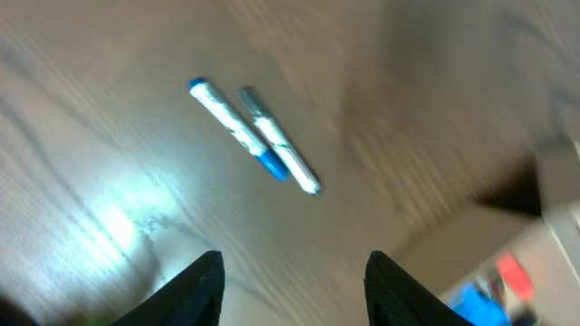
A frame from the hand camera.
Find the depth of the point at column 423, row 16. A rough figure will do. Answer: Roughly 34 cm from the viewpoint.
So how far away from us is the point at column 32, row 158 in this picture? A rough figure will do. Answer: The depth is 30 cm.
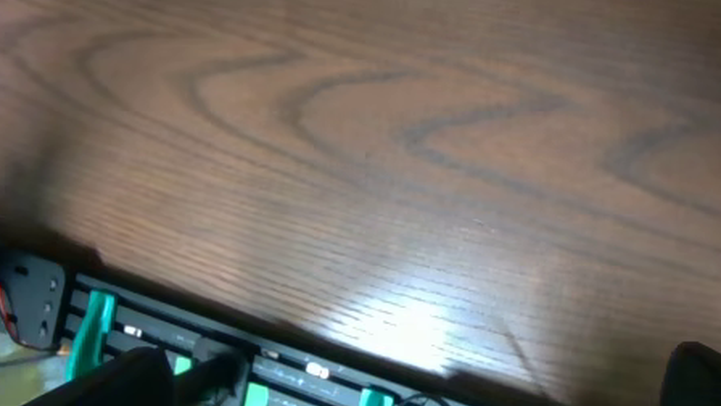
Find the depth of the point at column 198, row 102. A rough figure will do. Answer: Roughly 43 cm from the viewpoint.
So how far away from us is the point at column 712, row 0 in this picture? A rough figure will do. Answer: The depth is 30 cm.
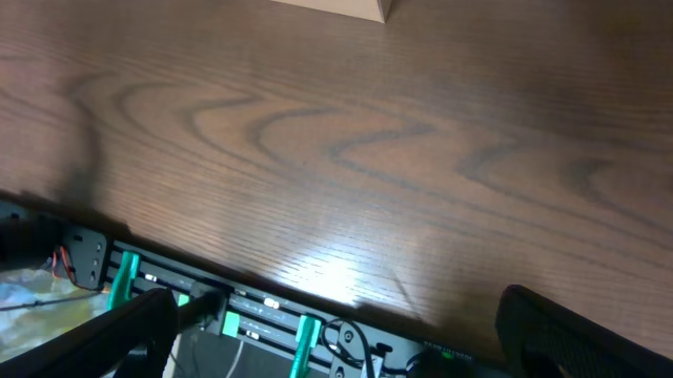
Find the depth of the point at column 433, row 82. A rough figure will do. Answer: Roughly 34 cm from the viewpoint.
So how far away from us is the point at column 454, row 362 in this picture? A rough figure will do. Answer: The depth is 30 cm.
